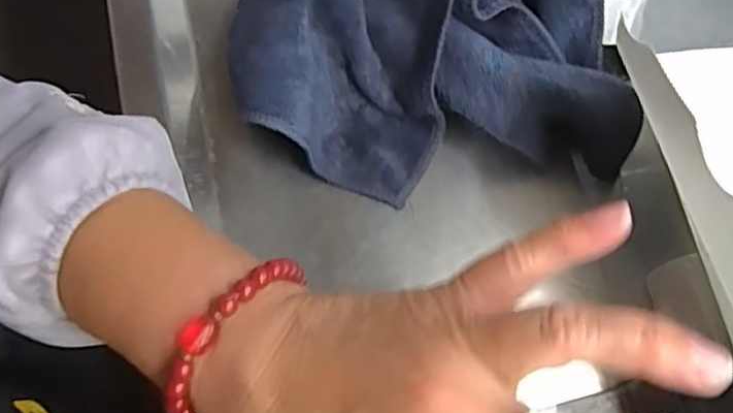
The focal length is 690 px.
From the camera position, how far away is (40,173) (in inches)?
9.93

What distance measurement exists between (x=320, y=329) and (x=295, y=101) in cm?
15.9

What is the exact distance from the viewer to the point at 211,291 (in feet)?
0.764

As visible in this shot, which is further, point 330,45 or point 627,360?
point 330,45

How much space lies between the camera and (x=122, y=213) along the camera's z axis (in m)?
0.261

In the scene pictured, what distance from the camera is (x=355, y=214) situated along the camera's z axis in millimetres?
377

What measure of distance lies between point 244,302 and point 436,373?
2.83 inches

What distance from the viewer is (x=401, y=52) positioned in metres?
0.371

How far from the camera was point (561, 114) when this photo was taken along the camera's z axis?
34.6 centimetres

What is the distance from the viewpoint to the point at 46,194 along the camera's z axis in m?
0.255

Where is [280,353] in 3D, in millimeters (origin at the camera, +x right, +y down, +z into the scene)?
(-27, 47, 219)

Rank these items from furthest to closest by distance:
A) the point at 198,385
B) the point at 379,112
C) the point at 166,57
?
1. the point at 166,57
2. the point at 379,112
3. the point at 198,385

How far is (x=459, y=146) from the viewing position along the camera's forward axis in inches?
15.08

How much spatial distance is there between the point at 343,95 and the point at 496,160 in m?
0.092

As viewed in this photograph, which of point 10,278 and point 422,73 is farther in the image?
point 422,73

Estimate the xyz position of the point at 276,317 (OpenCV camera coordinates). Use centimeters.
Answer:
(-3.0, 3.7, 23.0)

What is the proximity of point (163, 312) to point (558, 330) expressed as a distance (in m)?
0.128

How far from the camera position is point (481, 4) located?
1.164 feet

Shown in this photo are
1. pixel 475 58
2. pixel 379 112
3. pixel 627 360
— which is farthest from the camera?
pixel 379 112

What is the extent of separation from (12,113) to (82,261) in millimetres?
79

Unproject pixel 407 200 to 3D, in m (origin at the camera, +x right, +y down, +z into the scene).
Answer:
(0.022, -0.003, 0.374)

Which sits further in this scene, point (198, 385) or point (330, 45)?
point (330, 45)

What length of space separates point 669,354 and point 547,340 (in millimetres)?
33
